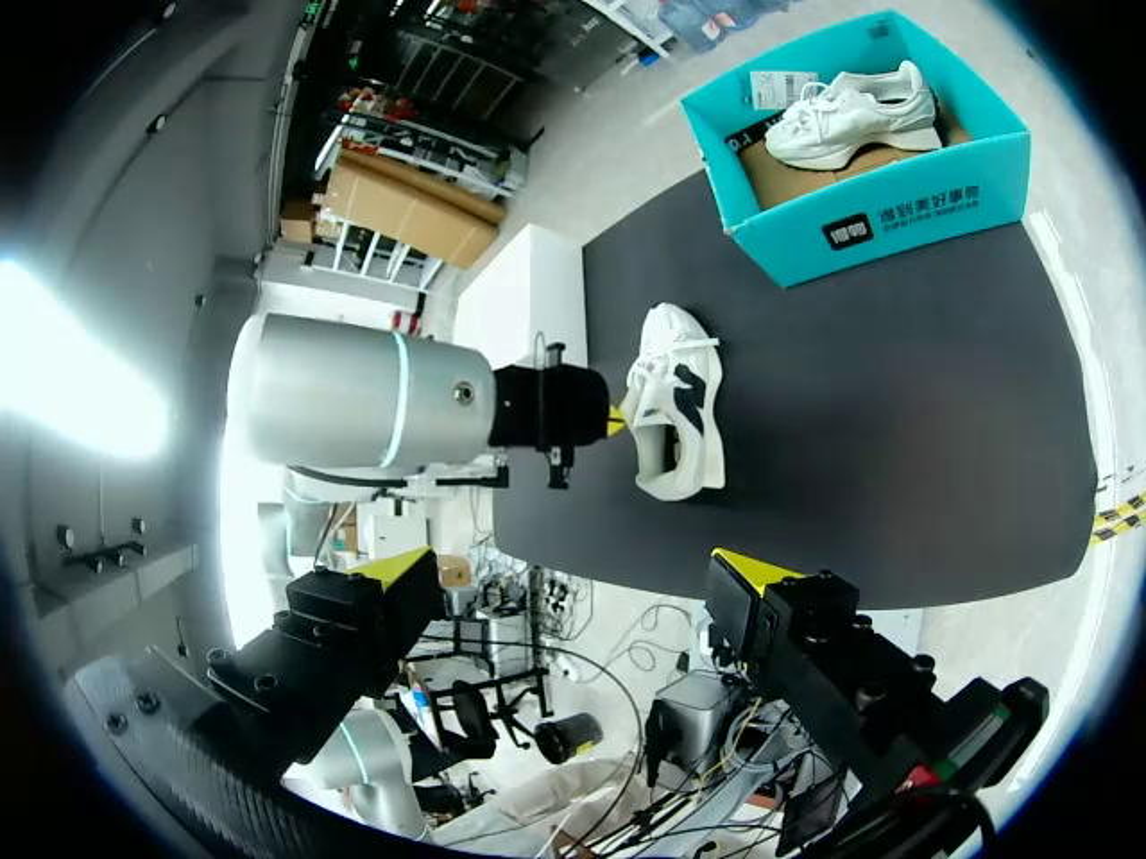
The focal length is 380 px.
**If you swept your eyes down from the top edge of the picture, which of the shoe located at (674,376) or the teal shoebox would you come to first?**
the teal shoebox

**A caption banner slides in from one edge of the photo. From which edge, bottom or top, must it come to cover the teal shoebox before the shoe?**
top

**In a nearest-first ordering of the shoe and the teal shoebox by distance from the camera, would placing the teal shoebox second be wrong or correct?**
wrong

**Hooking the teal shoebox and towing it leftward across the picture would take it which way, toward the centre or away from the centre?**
toward the centre

